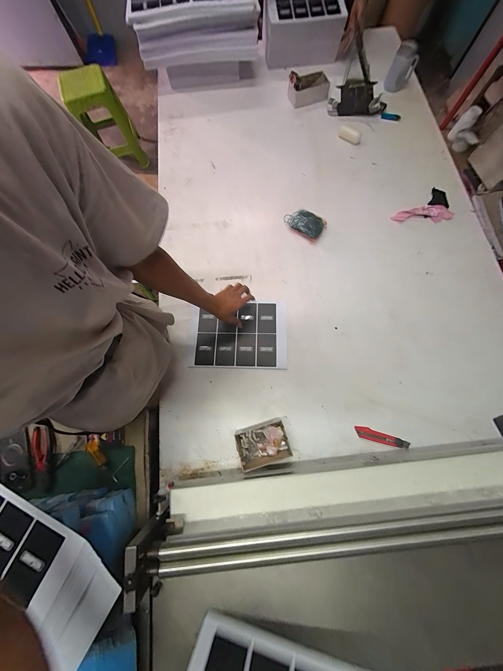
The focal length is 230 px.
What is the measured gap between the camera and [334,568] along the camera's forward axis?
0.437 m

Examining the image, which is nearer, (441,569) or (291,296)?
(441,569)

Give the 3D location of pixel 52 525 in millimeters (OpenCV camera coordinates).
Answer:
(-348, 332, 399)

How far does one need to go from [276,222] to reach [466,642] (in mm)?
1129

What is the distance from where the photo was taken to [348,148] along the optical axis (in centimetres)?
101.0

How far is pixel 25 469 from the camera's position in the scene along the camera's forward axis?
60.9cm

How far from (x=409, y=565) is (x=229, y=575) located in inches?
13.67

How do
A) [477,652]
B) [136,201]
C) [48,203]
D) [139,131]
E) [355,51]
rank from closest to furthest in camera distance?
[48,203], [136,201], [477,652], [355,51], [139,131]

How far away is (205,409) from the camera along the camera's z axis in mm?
713

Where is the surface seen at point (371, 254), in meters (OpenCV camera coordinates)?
(0.439, -0.294, 0.833)

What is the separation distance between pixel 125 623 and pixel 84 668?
6.2 cm

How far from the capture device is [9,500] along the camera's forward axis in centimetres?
40.8

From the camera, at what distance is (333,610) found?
0.410 m

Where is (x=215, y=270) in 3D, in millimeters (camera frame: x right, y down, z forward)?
(-134, -239, 844)

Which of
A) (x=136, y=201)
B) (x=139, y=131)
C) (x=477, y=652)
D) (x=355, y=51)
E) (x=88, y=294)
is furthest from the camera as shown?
(x=139, y=131)

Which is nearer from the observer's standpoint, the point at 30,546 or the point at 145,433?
the point at 30,546

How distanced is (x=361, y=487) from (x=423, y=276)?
2.399ft

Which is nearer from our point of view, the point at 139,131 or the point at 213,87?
the point at 213,87

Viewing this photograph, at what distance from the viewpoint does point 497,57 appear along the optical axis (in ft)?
4.284

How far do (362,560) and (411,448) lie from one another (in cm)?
35.8

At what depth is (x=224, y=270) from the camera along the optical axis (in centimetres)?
84.5

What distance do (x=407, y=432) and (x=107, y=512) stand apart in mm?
799

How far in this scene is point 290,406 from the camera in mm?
711
